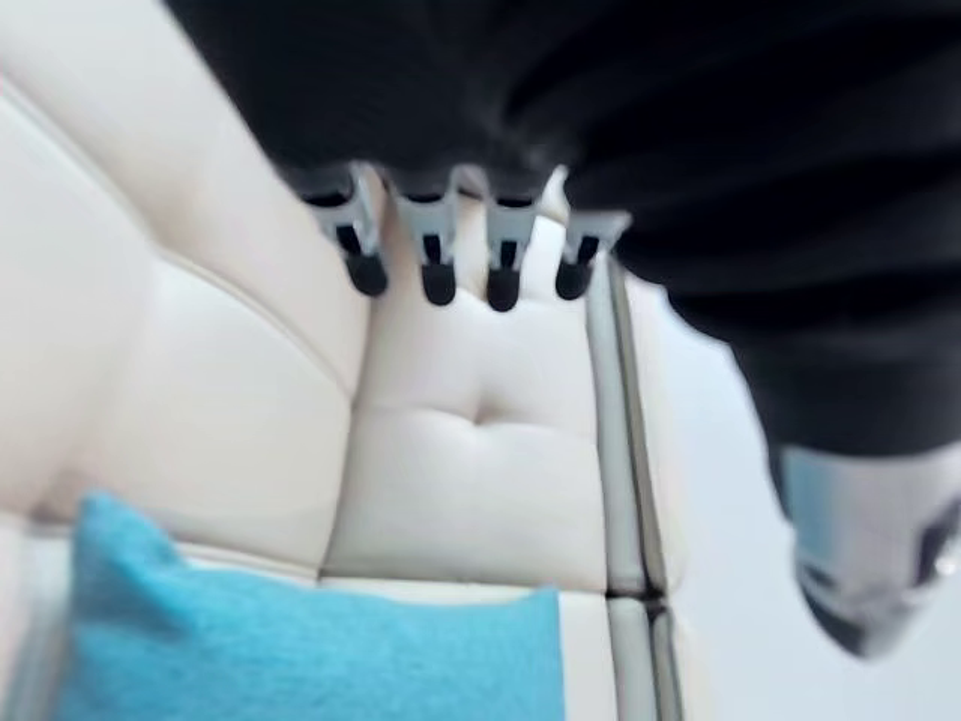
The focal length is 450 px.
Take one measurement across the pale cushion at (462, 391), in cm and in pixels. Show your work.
True size ≈ 33.0 cm
Opposite edges: (363, 385), (594, 399)
Apparent size = √((594 − 363)² + (399 − 385)²) = 231 px
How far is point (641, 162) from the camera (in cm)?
6.6
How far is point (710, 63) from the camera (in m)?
0.05
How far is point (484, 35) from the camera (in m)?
0.05
